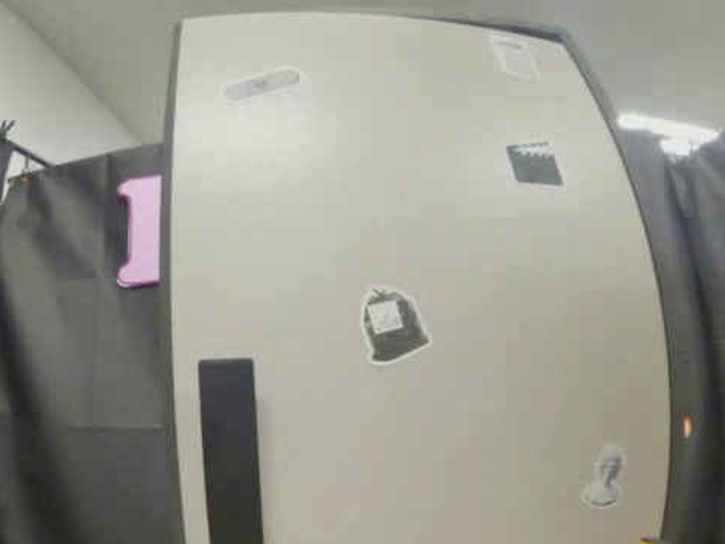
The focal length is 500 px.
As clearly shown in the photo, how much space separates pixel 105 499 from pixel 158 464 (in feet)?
0.513

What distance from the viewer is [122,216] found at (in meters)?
1.051

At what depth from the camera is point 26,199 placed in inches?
41.47

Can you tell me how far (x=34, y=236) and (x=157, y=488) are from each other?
76.4cm

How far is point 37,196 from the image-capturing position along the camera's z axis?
105.9cm

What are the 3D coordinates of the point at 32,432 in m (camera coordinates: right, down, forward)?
(-0.715, 0.379, 0.828)

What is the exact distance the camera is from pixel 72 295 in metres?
0.967

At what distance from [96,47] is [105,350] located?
194.4cm

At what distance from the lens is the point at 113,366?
0.918 metres

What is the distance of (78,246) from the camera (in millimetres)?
1015

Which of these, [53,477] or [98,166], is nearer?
[53,477]

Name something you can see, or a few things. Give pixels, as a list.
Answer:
- long black vertical bar handle (231, 473)
- tall pale-grey cabinet door (415, 397)

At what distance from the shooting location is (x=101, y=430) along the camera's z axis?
0.855 m

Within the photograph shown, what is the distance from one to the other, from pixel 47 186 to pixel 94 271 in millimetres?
344

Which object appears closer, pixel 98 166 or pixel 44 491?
pixel 44 491

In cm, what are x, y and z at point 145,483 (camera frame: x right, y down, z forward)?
(-43.2, 48.3, 82.3)

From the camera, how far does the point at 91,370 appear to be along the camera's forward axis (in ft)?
2.982
